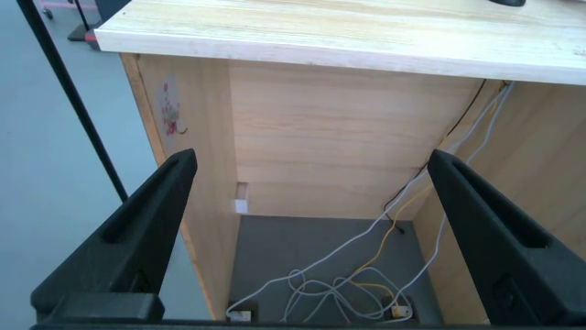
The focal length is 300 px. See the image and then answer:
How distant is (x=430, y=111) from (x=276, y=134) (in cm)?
47.3

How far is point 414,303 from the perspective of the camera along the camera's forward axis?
3.640 feet

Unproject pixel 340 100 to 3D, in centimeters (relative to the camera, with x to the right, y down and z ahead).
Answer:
(13.3, -19.9, 89.1)

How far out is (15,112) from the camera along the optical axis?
158.9 cm

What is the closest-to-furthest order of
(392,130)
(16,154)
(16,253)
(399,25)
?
(399,25), (392,130), (16,253), (16,154)

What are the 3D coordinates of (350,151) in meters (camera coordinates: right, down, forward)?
(0.190, -0.059, 1.039)

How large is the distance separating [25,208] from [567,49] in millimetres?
1681

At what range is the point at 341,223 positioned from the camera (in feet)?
4.226

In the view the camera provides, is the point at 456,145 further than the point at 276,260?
No

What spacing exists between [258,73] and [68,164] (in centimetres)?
112.8

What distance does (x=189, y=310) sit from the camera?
1046 millimetres

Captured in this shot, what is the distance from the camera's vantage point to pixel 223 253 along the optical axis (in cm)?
89.0

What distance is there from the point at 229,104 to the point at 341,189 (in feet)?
1.805

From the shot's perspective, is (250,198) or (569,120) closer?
(569,120)

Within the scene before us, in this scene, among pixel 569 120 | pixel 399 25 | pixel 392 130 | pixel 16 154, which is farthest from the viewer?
pixel 16 154

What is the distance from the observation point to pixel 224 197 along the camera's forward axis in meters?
0.860

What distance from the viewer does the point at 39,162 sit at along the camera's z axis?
4.573 ft

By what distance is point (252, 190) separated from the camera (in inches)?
46.03

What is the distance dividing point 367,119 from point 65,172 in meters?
1.338

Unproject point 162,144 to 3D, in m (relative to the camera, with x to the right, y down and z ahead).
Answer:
(-0.156, -0.029, 0.364)

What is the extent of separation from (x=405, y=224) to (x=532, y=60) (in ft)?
3.730

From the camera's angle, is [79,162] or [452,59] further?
[79,162]

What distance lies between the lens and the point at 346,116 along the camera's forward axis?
93.6 centimetres
